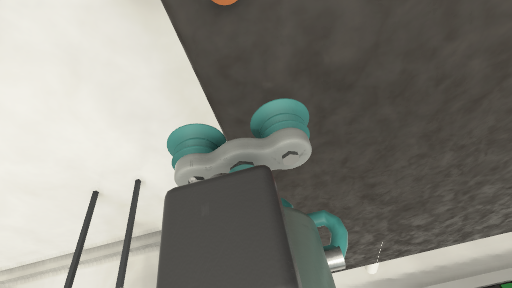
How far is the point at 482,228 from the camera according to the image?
972 mm

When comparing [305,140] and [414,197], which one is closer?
[305,140]

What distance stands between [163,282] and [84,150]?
1.643 metres

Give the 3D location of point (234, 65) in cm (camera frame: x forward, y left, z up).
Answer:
(36.9, 2.9, 10.5)

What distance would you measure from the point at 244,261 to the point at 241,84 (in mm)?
350

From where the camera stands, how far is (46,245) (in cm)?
207.8

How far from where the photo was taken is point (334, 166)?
57.0 cm

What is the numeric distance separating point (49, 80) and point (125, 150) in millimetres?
482

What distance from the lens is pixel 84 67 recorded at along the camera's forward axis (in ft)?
3.695

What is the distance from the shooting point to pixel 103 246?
2184mm

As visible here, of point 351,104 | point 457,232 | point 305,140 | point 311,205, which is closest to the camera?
point 305,140

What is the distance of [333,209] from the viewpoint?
0.706 meters

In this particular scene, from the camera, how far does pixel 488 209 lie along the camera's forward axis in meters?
0.855

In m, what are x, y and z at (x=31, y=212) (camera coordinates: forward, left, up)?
(1.763, 1.431, -0.437)

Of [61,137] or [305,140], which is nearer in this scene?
[305,140]

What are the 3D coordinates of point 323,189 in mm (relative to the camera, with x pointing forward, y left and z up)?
(629, -154, -104)

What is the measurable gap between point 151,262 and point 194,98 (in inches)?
55.54

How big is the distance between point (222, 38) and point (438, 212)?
0.821 meters

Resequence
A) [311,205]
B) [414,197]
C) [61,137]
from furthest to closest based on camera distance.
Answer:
1. [61,137]
2. [414,197]
3. [311,205]

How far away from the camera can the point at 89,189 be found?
66.25 inches

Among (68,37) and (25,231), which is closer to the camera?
(68,37)

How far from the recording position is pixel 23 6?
941 mm

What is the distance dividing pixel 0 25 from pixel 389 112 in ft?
4.214
